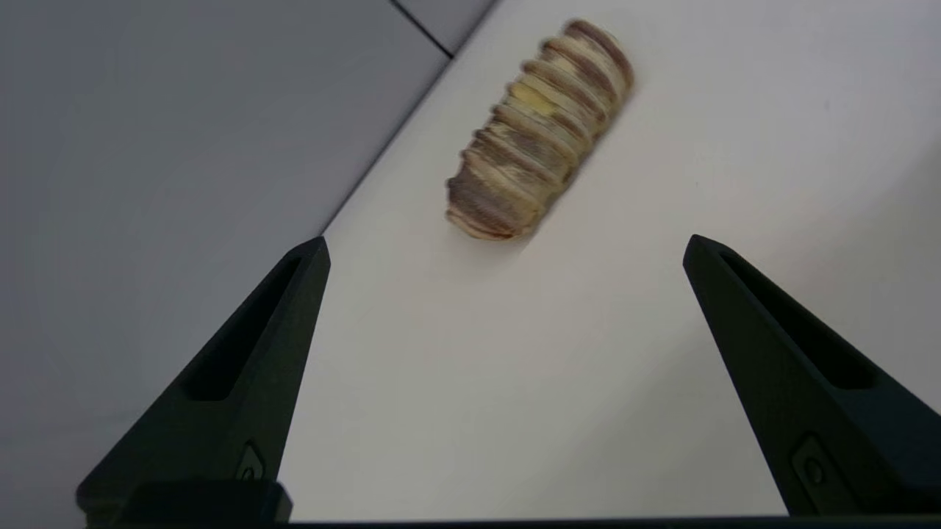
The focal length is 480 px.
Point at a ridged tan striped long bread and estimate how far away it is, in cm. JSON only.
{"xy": [531, 145], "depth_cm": 28.5}
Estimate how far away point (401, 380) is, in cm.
36.5
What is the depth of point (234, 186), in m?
0.317
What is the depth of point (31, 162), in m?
0.229
